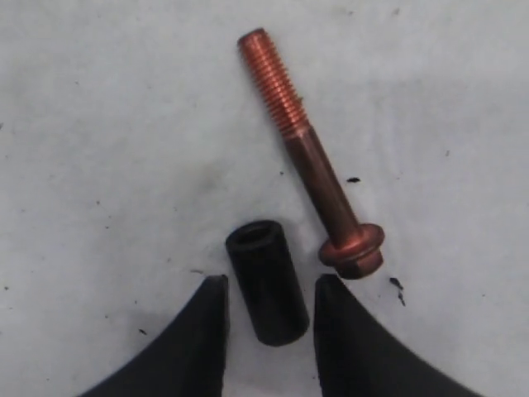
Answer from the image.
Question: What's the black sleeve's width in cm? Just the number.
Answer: 1.7

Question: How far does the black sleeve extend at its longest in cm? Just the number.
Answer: 4.0

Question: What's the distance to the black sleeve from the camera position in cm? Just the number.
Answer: 12.3

